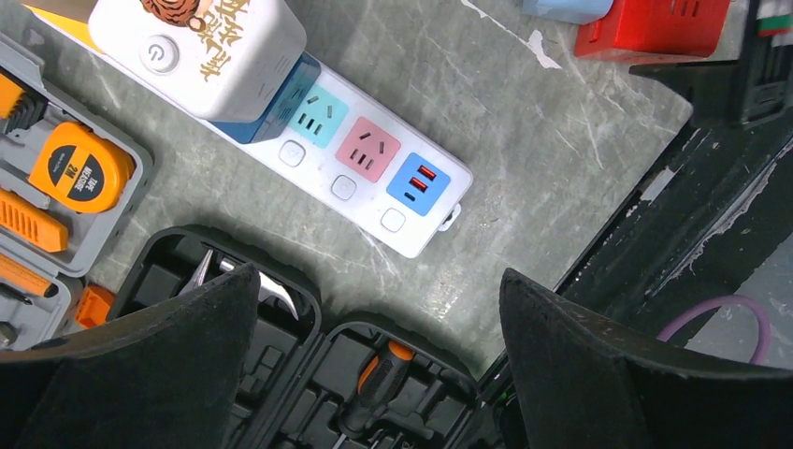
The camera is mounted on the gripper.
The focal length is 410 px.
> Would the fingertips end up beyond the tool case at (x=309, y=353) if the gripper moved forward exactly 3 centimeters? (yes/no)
no
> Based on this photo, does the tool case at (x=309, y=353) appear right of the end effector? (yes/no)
no
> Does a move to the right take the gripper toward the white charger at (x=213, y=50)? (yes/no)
no
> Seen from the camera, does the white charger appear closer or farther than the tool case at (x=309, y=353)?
closer
